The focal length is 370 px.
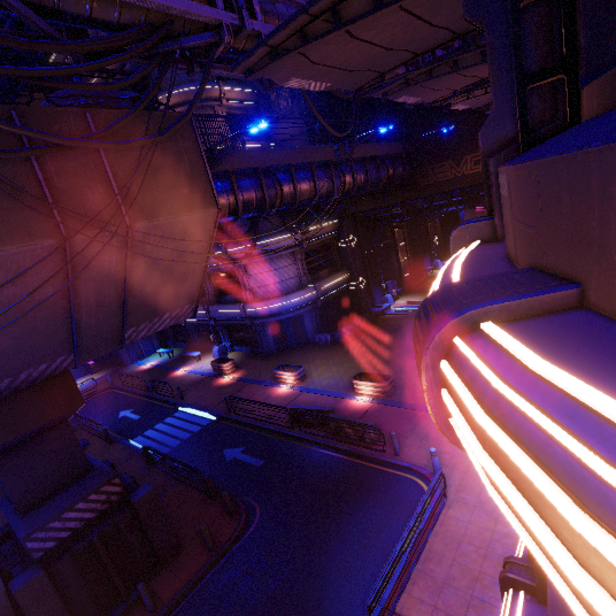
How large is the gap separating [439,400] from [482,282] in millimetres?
690

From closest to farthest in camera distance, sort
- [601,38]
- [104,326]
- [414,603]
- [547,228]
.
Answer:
1. [547,228]
2. [601,38]
3. [414,603]
4. [104,326]

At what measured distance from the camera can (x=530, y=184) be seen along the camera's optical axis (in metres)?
1.86

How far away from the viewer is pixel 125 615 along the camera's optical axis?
1113cm

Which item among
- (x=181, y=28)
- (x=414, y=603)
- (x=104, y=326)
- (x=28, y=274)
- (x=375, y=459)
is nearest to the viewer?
(x=181, y=28)

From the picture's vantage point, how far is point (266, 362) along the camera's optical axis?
28.6m

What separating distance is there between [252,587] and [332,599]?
8.55 ft

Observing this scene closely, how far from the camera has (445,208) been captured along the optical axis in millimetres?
30068

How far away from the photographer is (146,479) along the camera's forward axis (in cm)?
1766

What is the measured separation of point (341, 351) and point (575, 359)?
26.0 m

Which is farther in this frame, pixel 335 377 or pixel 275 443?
pixel 335 377

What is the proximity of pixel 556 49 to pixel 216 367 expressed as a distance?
2843cm

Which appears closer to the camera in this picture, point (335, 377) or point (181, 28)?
point (181, 28)

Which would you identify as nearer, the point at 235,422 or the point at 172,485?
the point at 172,485

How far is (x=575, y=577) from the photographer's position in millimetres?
865

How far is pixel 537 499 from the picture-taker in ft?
3.32

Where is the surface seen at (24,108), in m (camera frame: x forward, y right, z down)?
(7.77, -5.83, -4.10)

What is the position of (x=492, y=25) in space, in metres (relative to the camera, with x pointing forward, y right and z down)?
(3.25, 1.63, -2.48)

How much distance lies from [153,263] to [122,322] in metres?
2.26

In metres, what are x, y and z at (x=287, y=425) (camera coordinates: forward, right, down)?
(19.05, -1.03, 6.15)

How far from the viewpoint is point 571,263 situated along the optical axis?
5.37 feet

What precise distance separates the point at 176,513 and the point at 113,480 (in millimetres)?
4127

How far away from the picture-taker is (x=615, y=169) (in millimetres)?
1259
